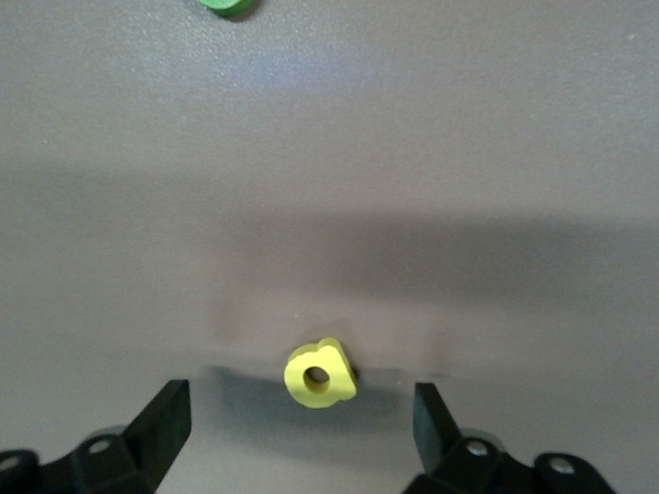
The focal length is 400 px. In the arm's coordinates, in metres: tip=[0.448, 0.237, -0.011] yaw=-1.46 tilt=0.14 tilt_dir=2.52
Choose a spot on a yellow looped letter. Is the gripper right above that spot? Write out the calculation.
Yellow looped letter: at (320, 376)
Going straight down, the gripper lands at: (305, 393)
Gap right in the picture ≈ 0.007 m
Gap up in the picture ≈ 0.010 m
Picture right, in the arm's axes = (cos(yaw), sin(yaw)) = (cos(-1.46), sin(-1.46)) = (0.111, -0.994)
Picture up, in the arm's axes = (-sin(yaw), cos(yaw)) = (0.994, 0.111)
Move = gap right × picture right + gap up × picture up = 0.007 × (0.111, -0.994) + 0.010 × (0.994, 0.111) = (0.011, -0.006) m
Target = tip + move = (0.448, 0.237) + (0.011, -0.006) = (0.459, 0.231) m
Length of the move = √(0.011² + (-0.006)²) = 0.013 m
Lined up (within 0.02 m)? 0.013 < 0.02, so yes
